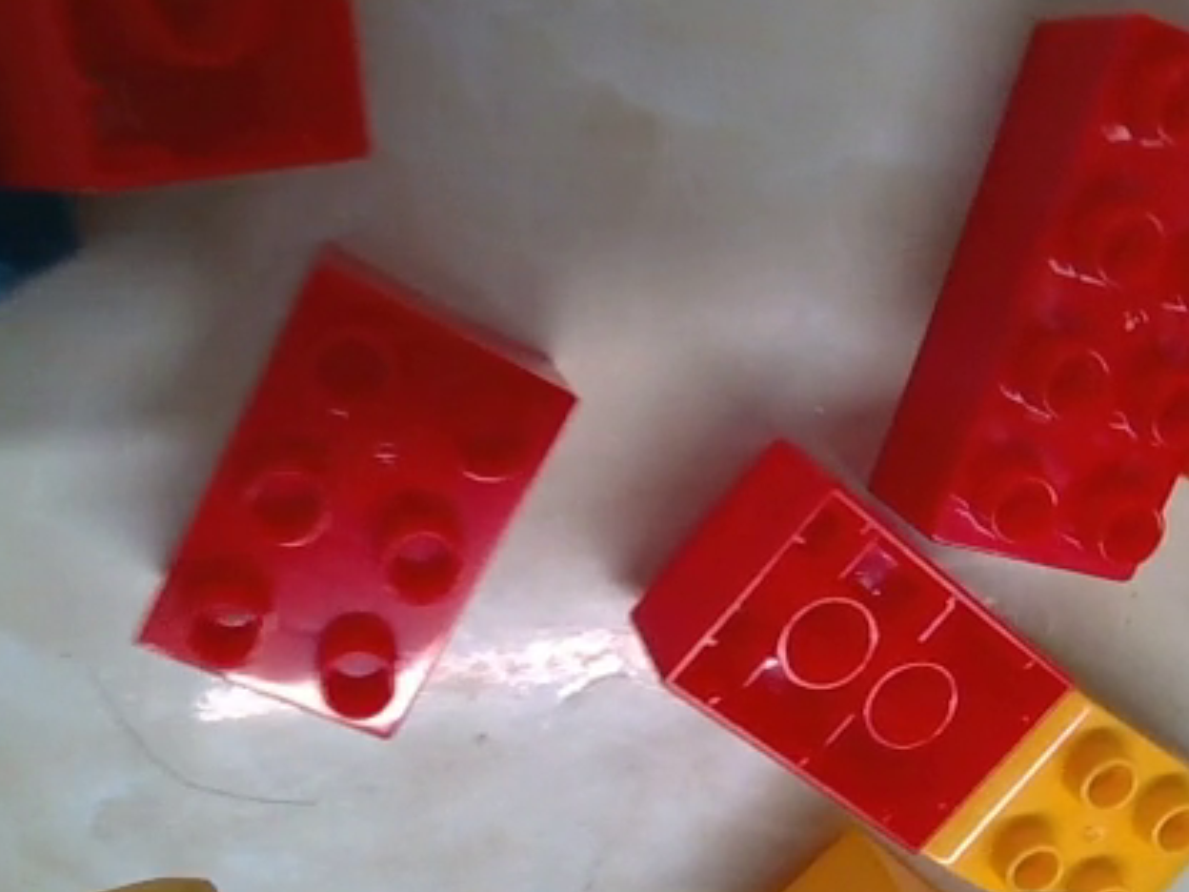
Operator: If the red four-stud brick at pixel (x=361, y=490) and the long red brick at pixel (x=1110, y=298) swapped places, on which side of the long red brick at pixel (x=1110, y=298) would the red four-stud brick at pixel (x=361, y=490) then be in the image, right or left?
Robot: right
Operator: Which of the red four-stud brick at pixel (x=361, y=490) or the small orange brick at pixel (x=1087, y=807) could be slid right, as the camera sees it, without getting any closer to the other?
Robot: the small orange brick
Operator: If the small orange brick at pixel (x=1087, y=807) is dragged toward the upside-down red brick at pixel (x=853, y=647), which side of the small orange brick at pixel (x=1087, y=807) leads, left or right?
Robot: left
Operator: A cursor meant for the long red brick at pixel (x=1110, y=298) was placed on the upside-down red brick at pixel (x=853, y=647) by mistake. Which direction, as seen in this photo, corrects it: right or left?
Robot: right
